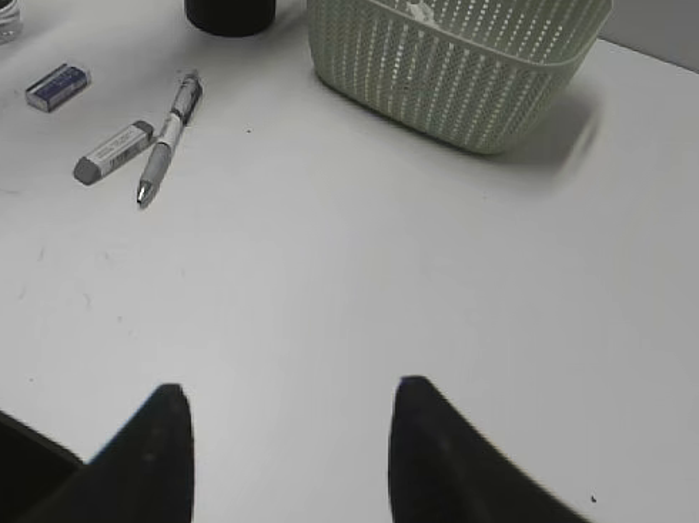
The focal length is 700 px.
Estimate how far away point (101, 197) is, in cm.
45.5
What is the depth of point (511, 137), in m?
0.497
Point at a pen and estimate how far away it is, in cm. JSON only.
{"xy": [190, 91], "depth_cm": 52.2}
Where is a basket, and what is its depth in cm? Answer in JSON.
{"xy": [460, 56], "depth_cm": 45.6}
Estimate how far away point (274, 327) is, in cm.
40.3
